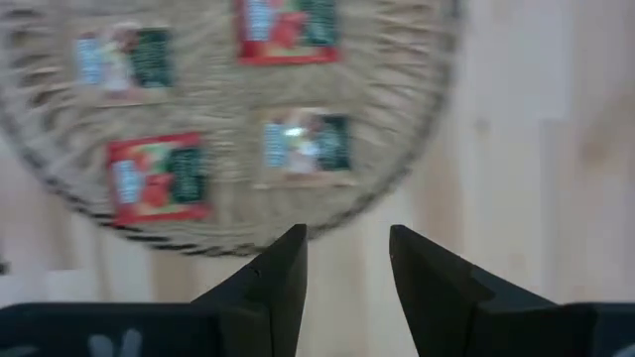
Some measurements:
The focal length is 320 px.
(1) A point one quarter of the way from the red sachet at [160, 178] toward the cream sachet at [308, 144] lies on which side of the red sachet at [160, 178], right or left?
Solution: Right
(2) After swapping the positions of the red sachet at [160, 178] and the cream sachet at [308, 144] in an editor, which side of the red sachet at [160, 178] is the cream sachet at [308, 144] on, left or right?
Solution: Left
